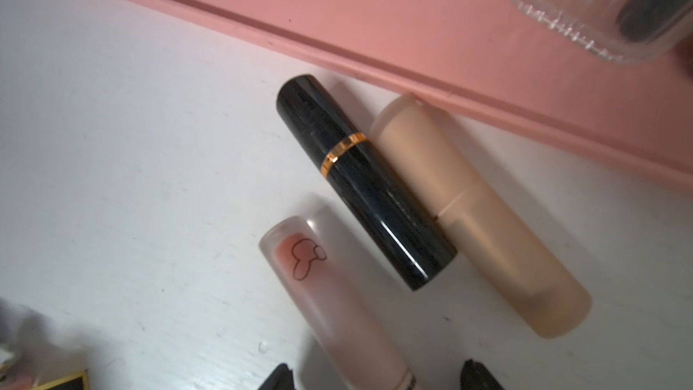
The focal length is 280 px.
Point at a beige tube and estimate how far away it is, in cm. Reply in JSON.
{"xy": [481, 225], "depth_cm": 8.6}
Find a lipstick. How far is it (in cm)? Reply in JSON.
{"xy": [401, 226], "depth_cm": 8.8}
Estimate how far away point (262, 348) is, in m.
0.104
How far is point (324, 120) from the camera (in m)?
0.094
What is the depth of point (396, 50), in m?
0.109
